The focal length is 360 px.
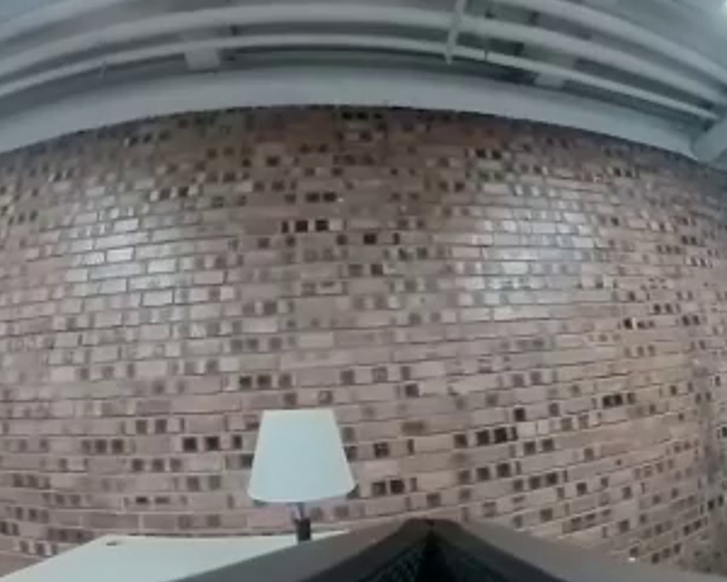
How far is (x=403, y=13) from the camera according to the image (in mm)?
1283

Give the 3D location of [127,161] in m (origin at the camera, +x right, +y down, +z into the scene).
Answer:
(-0.997, -0.556, 1.434)

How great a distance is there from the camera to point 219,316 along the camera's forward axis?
3.989 ft

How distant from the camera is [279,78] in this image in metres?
1.607

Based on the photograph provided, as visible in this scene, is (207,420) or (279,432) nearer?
(279,432)

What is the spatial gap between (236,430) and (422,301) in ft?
2.450

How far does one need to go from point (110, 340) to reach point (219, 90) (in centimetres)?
114.6

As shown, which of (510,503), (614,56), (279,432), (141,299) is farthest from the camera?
(614,56)

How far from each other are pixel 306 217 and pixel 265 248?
189 mm

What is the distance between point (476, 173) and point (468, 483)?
121.6cm

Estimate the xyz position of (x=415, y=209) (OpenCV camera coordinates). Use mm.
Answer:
(194, -314, 1391)

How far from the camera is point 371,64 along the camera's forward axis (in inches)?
67.10

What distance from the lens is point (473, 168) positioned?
1.481 metres

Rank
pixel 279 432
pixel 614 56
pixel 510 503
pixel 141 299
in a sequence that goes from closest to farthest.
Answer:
pixel 279 432 < pixel 510 503 < pixel 141 299 < pixel 614 56

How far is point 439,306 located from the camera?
125.6 centimetres

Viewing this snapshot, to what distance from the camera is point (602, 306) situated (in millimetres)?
1288

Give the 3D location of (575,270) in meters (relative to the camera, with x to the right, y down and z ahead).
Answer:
(0.856, -0.103, 1.338)

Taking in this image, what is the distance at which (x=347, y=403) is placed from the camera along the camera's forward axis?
1128 mm

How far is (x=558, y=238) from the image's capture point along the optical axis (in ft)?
4.550

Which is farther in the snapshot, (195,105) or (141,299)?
(195,105)

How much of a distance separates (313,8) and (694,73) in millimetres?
2001

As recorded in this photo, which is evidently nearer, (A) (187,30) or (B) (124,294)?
(B) (124,294)

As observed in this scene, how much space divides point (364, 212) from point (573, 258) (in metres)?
0.865
